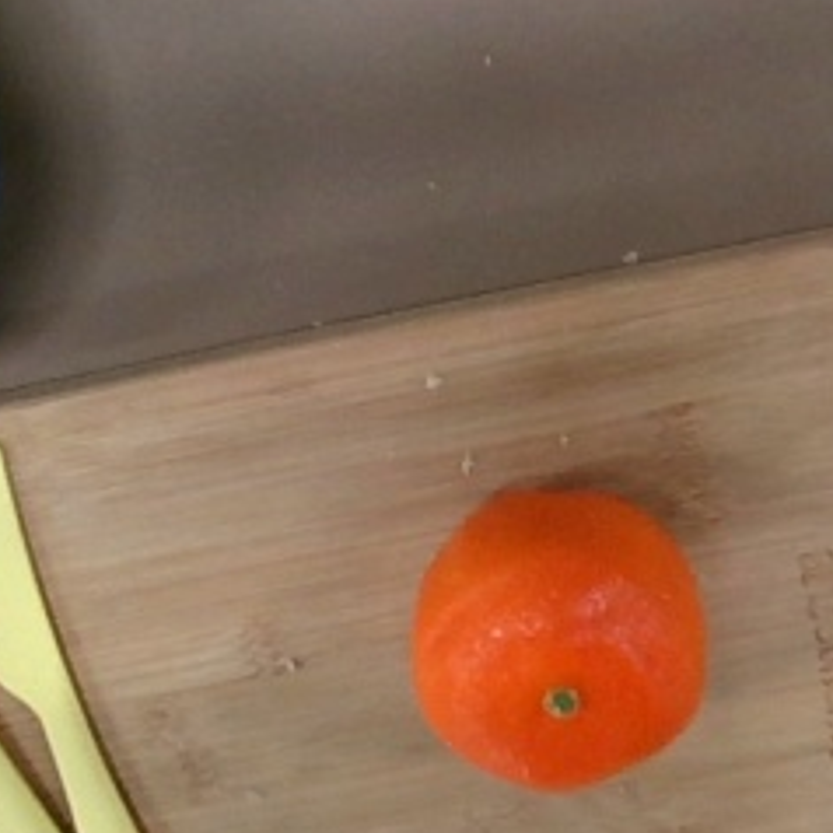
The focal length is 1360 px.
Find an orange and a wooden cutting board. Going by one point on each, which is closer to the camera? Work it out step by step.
Orange: at (558, 610), depth ≈ 31.1 cm
Wooden cutting board: at (239, 509), depth ≈ 35.8 cm
Comparison: 31.1 < 35.8
Answer: orange
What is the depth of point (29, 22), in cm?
32.9
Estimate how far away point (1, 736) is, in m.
0.380
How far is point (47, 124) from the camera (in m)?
0.337
